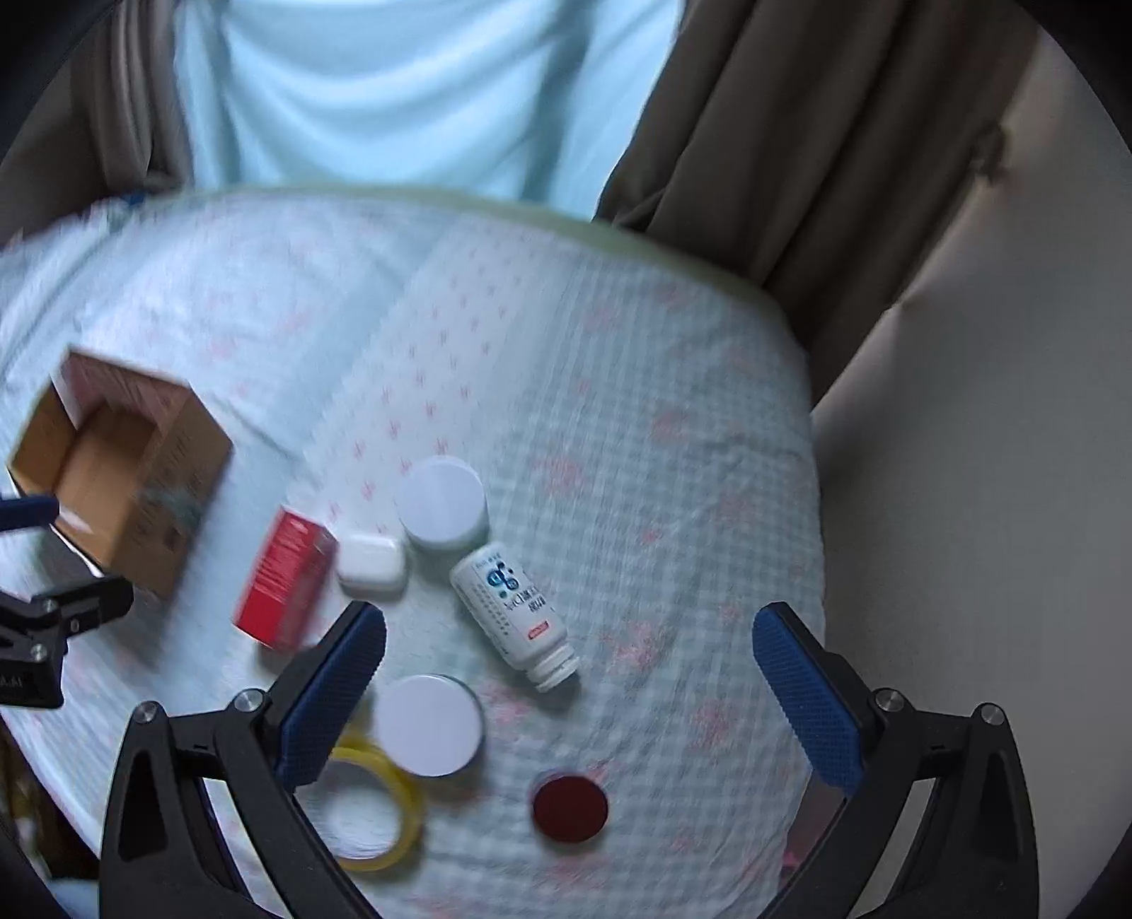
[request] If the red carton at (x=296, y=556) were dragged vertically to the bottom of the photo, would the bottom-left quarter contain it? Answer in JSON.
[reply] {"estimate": "yes"}
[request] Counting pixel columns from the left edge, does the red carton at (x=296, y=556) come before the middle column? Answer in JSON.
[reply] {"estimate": "yes"}
